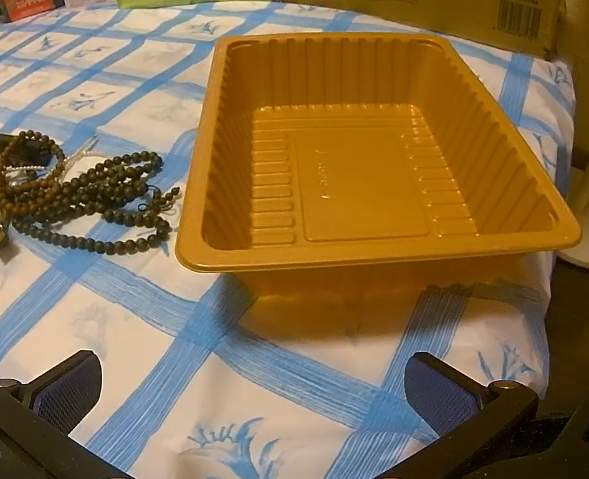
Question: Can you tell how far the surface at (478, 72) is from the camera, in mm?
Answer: The camera is 461 mm from the surface at (478, 72).

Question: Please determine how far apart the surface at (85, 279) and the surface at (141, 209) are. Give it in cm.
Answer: That's roughly 6.8 cm.

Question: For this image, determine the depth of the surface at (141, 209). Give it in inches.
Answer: 12.8 in, roughly.

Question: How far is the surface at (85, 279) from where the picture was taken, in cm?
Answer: The depth is 28.4 cm.

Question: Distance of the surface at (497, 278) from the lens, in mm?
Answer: 274 mm from the camera.

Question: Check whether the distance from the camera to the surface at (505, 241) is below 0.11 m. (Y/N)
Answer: N

